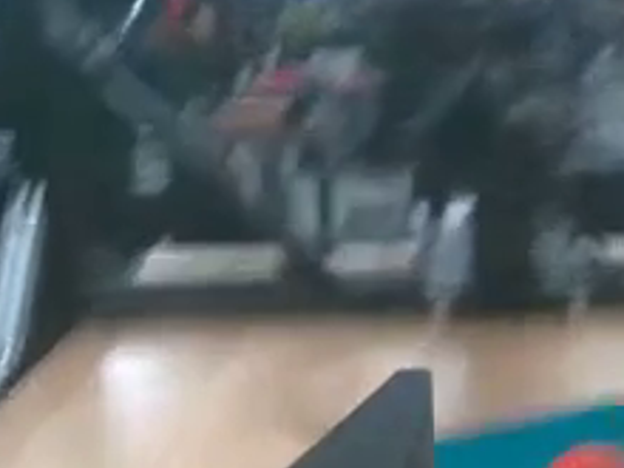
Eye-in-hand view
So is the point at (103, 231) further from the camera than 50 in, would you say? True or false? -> False.
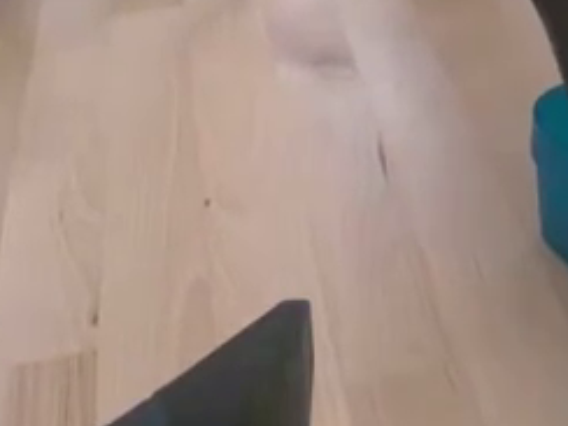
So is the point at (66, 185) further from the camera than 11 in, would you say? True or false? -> True.
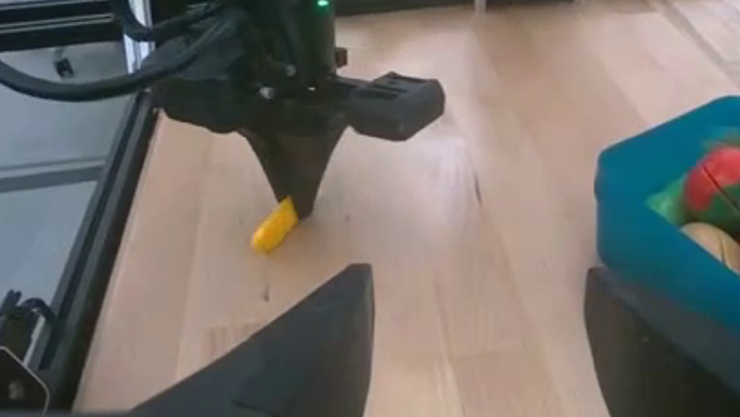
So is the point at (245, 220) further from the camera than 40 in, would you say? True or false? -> False.
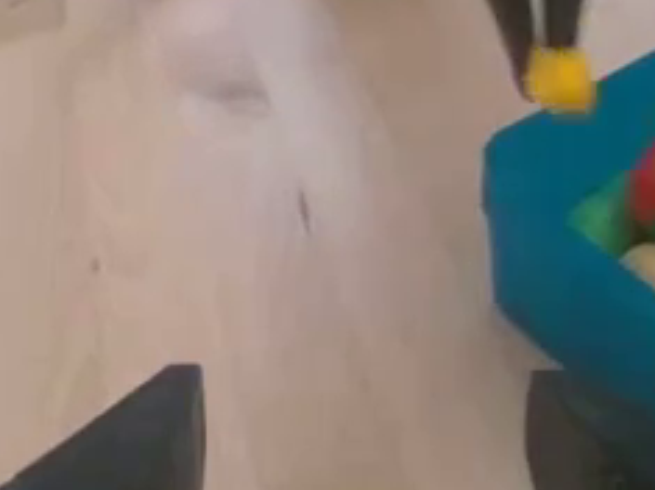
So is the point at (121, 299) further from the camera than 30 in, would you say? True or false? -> False.
